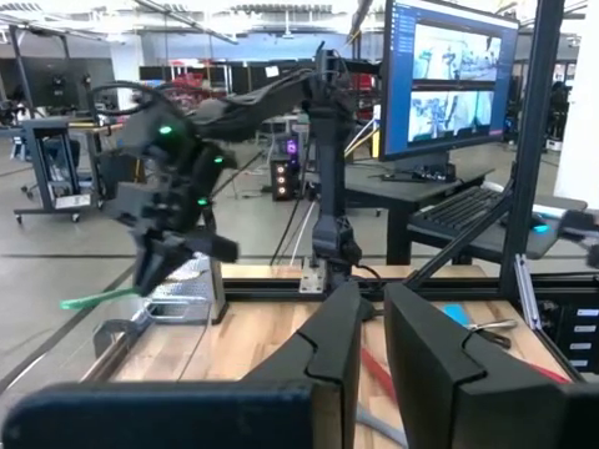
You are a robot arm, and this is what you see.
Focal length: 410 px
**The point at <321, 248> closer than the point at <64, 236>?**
Yes.

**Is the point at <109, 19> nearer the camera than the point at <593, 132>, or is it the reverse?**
It looks like the point at <593, 132> is nearer.

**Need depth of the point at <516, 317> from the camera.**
Its depth is about 0.61 meters.

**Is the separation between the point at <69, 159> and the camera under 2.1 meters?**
No.

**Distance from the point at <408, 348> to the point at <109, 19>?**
Roughly 4.84 meters.

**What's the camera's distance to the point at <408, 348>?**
About 0.08 meters.

